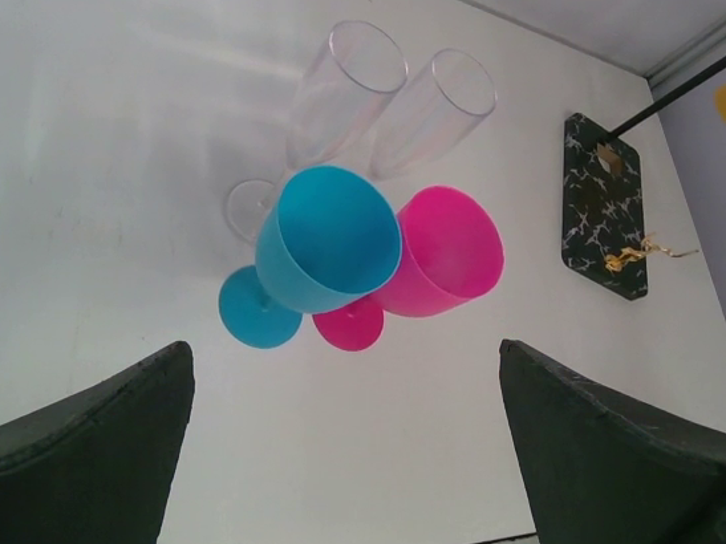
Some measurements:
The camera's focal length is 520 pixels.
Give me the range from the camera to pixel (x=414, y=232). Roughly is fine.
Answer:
The depth is 39 centimeters.
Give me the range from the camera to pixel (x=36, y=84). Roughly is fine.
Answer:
The depth is 42 centimeters.
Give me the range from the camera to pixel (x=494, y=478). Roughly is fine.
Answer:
The depth is 49 centimeters.
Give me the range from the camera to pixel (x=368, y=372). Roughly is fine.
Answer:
The depth is 47 centimeters.
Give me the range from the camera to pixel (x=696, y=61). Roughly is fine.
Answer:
The depth is 94 centimeters.
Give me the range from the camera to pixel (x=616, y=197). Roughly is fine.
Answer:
The depth is 74 centimeters.
